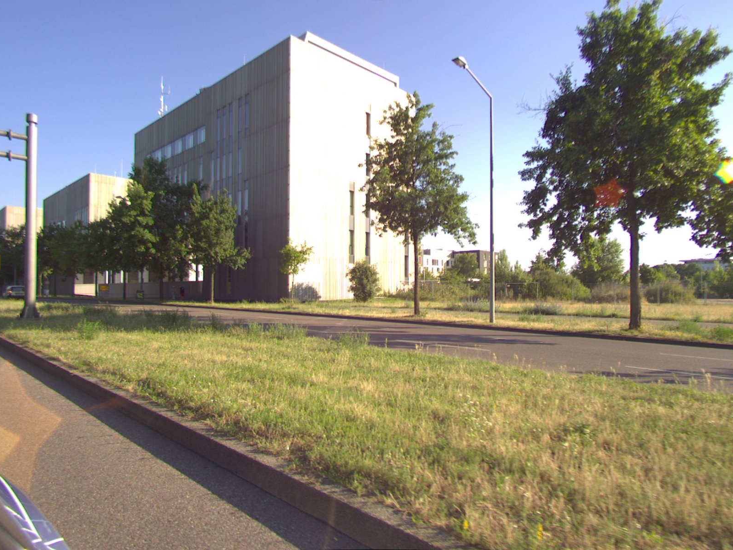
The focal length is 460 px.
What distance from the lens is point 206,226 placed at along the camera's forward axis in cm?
3529

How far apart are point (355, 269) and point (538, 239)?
28.9 metres

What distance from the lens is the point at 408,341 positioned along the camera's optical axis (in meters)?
13.4

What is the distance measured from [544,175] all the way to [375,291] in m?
24.8

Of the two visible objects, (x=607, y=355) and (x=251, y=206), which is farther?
(x=251, y=206)

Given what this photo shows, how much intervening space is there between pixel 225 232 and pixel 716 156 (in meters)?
31.4

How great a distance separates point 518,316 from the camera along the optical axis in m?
24.8

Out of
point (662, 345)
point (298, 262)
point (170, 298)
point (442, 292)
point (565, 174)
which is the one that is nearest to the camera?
point (662, 345)

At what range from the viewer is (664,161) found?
1267 centimetres

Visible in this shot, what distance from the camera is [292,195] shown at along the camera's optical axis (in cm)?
4119

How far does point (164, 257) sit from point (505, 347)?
35.8m

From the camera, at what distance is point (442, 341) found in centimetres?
1418

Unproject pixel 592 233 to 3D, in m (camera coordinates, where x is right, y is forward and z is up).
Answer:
(8.80, 17.57, 1.56)

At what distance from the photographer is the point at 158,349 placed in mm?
9265

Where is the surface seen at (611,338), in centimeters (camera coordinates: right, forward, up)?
(789, 1450, -198)

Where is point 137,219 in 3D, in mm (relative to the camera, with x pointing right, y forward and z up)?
(-20756, 42090, 4922)

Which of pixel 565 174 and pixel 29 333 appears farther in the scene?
pixel 565 174

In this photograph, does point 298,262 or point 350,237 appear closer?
point 298,262

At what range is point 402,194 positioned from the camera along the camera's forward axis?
20827mm

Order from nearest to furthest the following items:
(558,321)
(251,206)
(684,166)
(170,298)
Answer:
(684,166), (558,321), (251,206), (170,298)

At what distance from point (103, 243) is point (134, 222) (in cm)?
1093

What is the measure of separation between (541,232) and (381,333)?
8.15m

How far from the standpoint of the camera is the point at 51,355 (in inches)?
324
